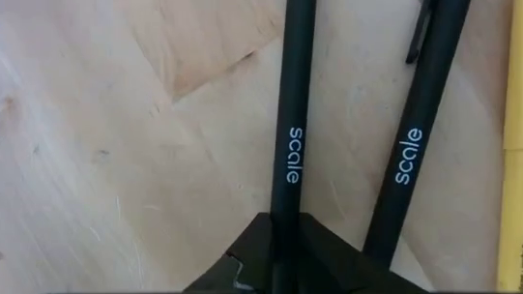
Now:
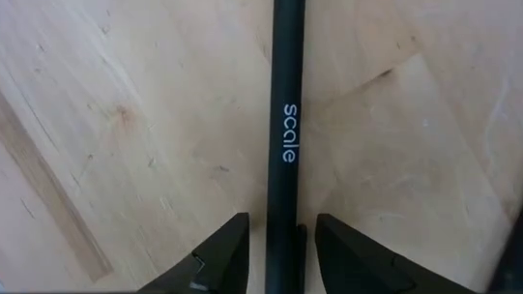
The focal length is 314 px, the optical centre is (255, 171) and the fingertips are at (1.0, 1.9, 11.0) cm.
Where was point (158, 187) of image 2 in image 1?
[43, 172]
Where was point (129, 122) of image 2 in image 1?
[14, 110]
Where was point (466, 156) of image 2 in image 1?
[329, 132]
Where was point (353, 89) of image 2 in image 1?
[219, 70]
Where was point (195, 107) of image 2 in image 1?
[77, 94]
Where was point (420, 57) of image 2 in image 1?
[279, 41]
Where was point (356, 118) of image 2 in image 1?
[225, 100]
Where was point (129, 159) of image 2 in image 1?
[15, 146]
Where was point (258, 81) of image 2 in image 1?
[134, 67]
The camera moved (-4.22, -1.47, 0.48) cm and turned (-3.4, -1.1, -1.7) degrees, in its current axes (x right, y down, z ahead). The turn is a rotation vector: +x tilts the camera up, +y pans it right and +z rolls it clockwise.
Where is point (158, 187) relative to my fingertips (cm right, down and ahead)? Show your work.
In image 1: (43, 172)
Lens distortion: small
With the camera's turn undone = (43, 172) rotated by (3.4, 1.1, 1.7) degrees = (52, 147)
Disparity in x = 52 - 158 = -106 px
Pixels from centre = 52 - 255 = -203 px
Depth = (focal length * move right - pixels from centre * move ahead) / disparity = (314 * (-4.22) - (-203) * 0.48) / (-106) = (-1325.08 - (-97.44)) / (-106) = -1227.64 / (-106) = 11.6 cm
Right of the camera = (x - centre x) * depth / focal length = (158 - 255) * 11.6 / 314 = -3.6 cm
Down from the camera = (y - centre y) * depth / focal length = (187 - 171) * 11.6 / 314 = 0.6 cm
Offset = (right, down, depth) - fingertips = (-3.6, 0.6, 11.6) - (1.0, 1.9, 11.0) = (-4.6, -1.3, 0.6) cm
Between the fingers? maybe
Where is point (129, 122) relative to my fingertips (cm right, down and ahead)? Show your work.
In image 1: (14, 110)
Lens distortion: small
With the camera's turn undone = (14, 110) rotated by (3.4, 1.1, 1.7) degrees = (22, 84)
Disparity in x = 22 - 129 = -107 px
Pixels from centre = 22 - 255 = -233 px
Depth = (focal length * move right - pixels from centre * move ahead) / disparity = (314 * (-4.22) - (-233) * 0.48) / (-107) = (-1325.08 - (-111.84)) / (-107) = -1213.24 / (-107) = 11.3 cm
Right of the camera = (x - centre x) * depth / focal length = (129 - 255) * 11.3 / 314 = -4.5 cm
Down from the camera = (y - centre y) * depth / focal length = (122 - 171) * 11.3 / 314 = -1.8 cm
Offset = (right, down, depth) - fingertips = (-4.5, -1.8, 11.3) - (1.0, 1.9, 11.0) = (-5.5, -3.7, 0.3) cm
Between the fingers? no
